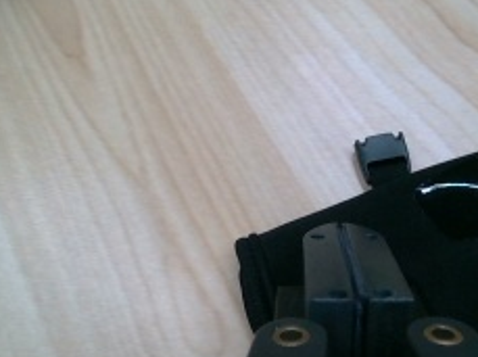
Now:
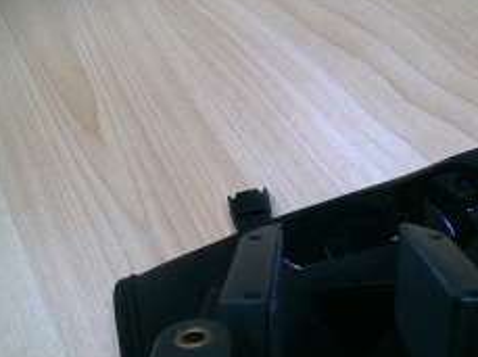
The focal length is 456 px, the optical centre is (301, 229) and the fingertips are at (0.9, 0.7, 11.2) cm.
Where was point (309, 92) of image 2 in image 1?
[341, 24]
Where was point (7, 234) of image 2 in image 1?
out of view
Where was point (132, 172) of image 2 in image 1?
[126, 113]
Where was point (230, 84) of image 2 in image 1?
[245, 9]
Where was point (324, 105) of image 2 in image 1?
[359, 40]
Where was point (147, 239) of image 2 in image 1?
[144, 197]
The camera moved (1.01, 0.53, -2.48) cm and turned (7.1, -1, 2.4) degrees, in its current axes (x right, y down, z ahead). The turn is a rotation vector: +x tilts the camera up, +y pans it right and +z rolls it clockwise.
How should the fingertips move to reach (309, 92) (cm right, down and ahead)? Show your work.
Same point in image 1: (341, 24)
Lens distortion: small
Without the rotation = (341, 24) rotated by (-7.1, 1, -2.4) degrees = (340, 87)
Disparity in x = 340 - 309 = 31 px
Pixels from centre = 340 - 301 = 39 px
Depth = (focal length * move right - pixels from centre * move ahead) / disparity = (456 * 1.01 - 39 * (-2.48)) / 31 = (460.56 - (-96.72)) / 31 = 557.28 / 31 = 18.0 cm
Right of the camera = (x - centre x) * depth / focal length = (309 - 301) * 18.0 / 456 = 0.3 cm
Down from the camera = (y - centre y) * depth / focal length = (92 - 229) * 18.0 / 456 = -5.4 cm
From the fingertips = (right, down, depth) - fingertips = (0.3, -5.4, 18.0) - (0.9, 0.7, 11.2) = (-0.6, -6.1, 6.8) cm
If I closed now, would that point be between the fingertips? no
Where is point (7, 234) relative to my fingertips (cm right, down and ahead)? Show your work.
Same point in image 1: out of view, so can't triangulate
Depth ~ 15.5 cm
Right of the camera = (x - centre x) * depth / focal length = (7 - 301) * 15.5 / 456 = -10.0 cm
Down from the camera = (y - centre y) * depth / focal length = (234 - 229) * 15.5 / 456 = 0.2 cm
From the fingertips = (right, down, depth) - fingertips = (-10.0, 0.2, 15.5) - (0.9, 0.7, 11.2) = (-10.9, -0.5, 4.3) cm
If I closed now, would that point be between the fingertips? no
